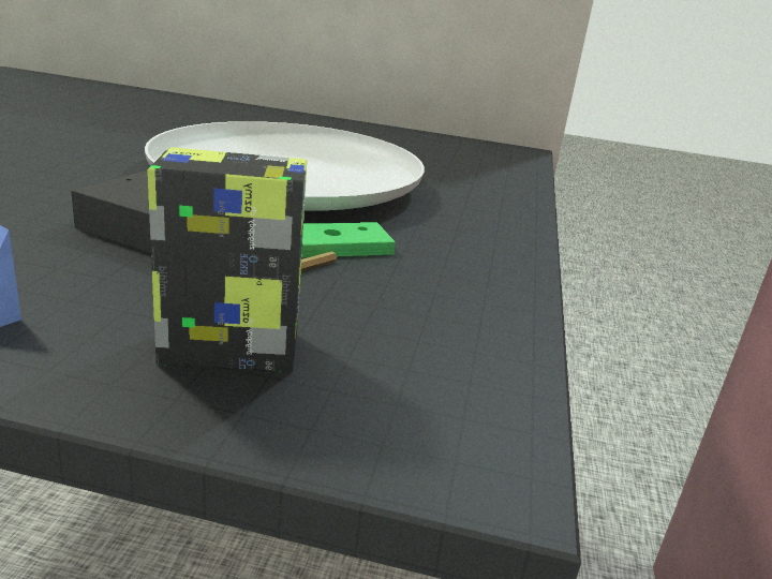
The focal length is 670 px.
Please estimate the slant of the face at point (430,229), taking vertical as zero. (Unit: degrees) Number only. 90
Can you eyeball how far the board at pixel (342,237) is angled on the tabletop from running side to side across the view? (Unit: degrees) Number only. 20
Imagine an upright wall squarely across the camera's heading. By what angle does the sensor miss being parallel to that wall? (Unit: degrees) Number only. 25
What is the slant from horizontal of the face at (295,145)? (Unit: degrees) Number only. 19
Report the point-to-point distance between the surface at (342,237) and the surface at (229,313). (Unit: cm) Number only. 19
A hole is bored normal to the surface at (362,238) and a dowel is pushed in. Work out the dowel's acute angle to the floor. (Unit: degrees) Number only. 88
